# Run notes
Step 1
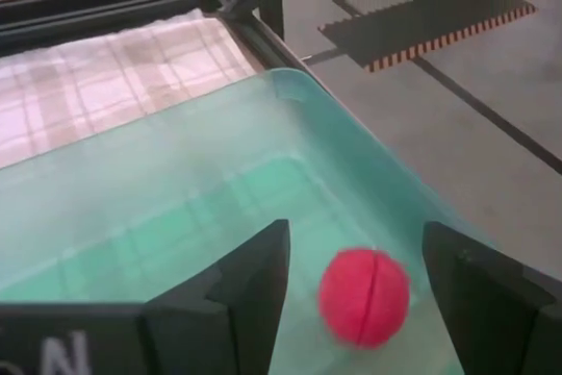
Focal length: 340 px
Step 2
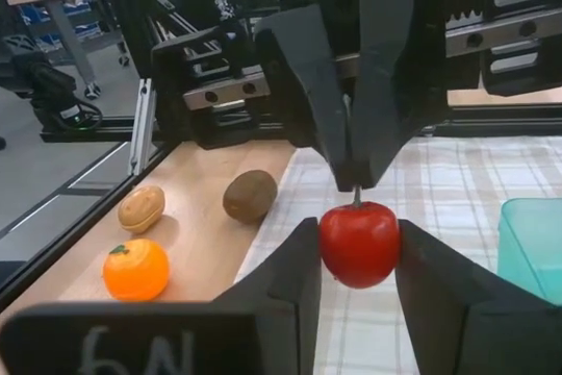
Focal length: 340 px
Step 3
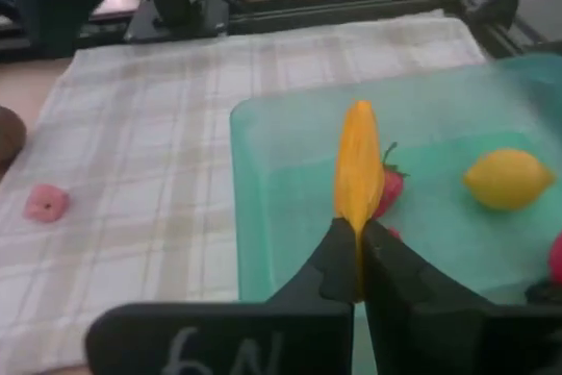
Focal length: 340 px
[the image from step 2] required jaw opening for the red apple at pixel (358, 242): 0.023 meters
